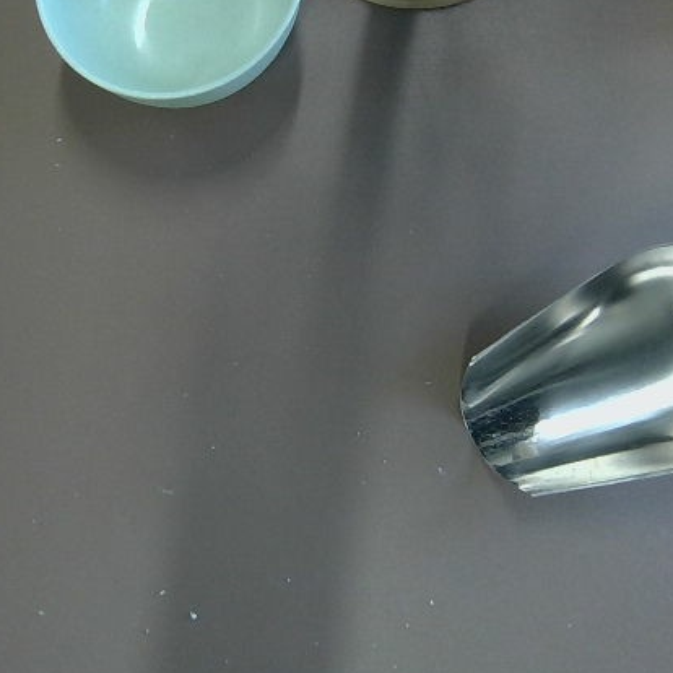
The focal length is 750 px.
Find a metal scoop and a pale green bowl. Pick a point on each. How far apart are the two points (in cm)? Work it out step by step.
Metal scoop: at (667, 368), depth ≈ 33.3 cm
Pale green bowl: at (168, 7), depth ≈ 41.4 cm
Gap in the image plane ≈ 30.3 cm
Depth gap = 41.4 - 33.3 = 8.1 cm
Distance = √(gap in the image plane² + depth gap²) = √(30.3² + 8.1²) = 31.4 cm
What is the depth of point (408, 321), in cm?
38.5
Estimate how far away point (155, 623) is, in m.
0.378
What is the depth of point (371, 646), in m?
0.365
